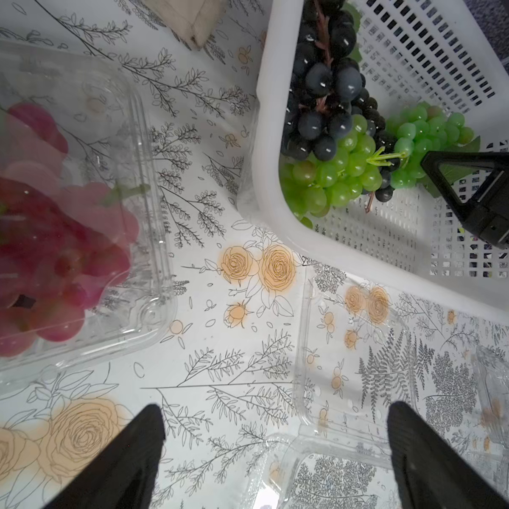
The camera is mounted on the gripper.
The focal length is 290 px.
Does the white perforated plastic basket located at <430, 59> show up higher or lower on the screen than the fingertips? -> In the picture, the white perforated plastic basket located at <430, 59> appears higher than the fingertips.
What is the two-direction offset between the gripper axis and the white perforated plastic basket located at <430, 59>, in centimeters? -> In the gripper's own frame, pointing the fingers straight at the white perforated plastic basket located at <430, 59> calls for a shift of 16.7 cm right and 12.3 cm up.
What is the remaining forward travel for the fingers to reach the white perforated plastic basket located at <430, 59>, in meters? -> The white perforated plastic basket located at <430, 59>: 0.294 m.
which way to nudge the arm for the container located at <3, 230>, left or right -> Confirmed: left.
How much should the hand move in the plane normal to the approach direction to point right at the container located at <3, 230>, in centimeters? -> The alignment correction needed for the container located at <3, 230> in the tool frame is 9.9 cm left and 4.8 cm up.
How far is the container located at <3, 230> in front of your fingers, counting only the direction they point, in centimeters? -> Approx. 3.5 cm.
